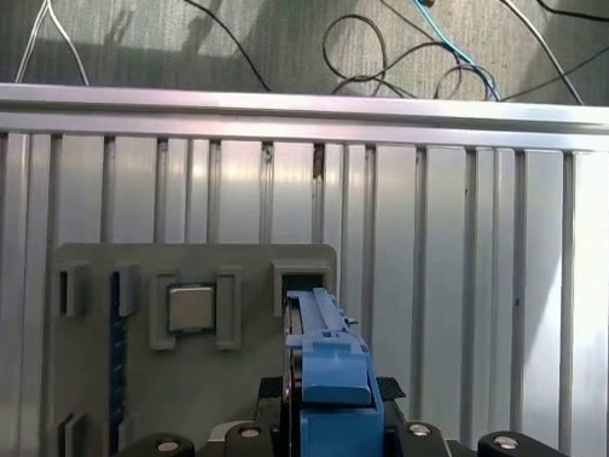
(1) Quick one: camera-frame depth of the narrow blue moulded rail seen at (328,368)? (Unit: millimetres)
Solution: roughly 130 millimetres
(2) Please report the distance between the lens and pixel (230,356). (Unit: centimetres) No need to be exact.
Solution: roughly 35 centimetres
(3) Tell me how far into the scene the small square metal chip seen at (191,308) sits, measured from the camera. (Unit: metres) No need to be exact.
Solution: roughly 0.34 metres
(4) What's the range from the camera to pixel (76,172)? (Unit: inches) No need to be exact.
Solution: roughly 14 inches
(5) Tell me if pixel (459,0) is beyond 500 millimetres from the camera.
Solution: yes
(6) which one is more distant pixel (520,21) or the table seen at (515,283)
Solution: pixel (520,21)
